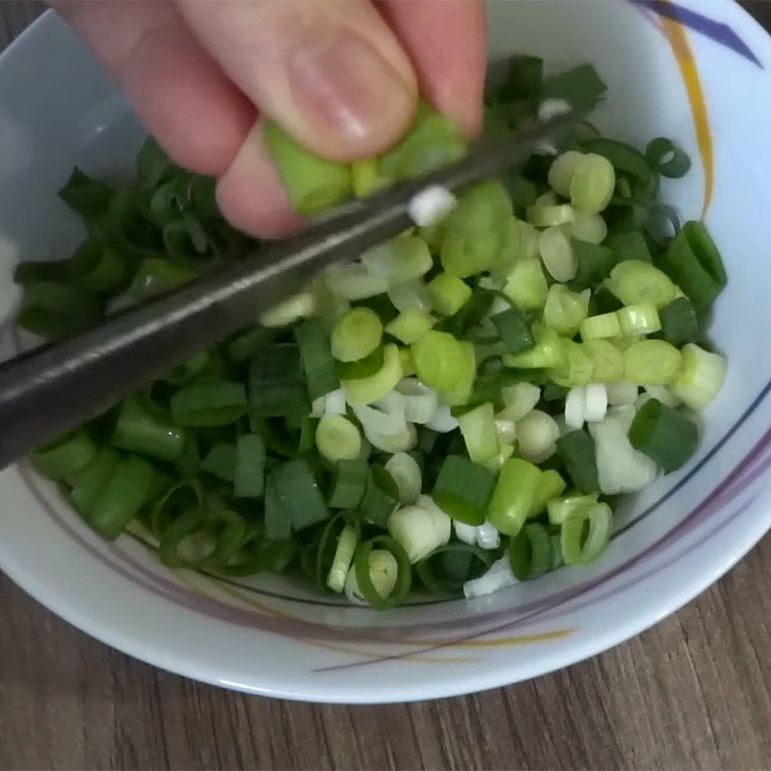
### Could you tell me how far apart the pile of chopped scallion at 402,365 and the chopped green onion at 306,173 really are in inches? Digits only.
1.9

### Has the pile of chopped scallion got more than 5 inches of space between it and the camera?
Yep

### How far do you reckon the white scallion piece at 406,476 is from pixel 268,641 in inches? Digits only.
1.6

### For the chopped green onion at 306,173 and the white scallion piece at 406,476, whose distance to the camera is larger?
white scallion piece

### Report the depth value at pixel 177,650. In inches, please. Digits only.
8.8

